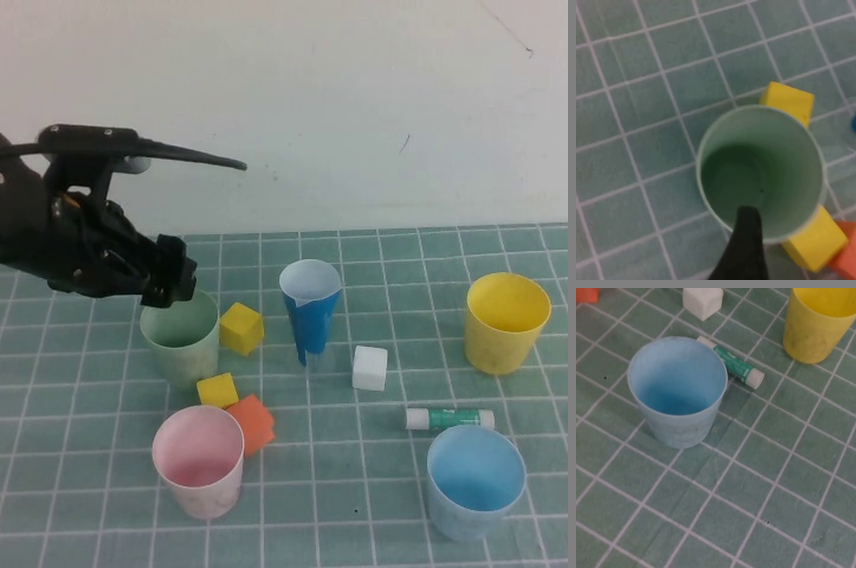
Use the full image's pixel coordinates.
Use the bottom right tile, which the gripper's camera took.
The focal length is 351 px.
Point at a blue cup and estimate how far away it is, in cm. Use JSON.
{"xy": [679, 392], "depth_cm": 35.7}
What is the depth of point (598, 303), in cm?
40.8
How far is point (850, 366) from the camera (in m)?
0.432
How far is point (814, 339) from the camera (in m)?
0.378
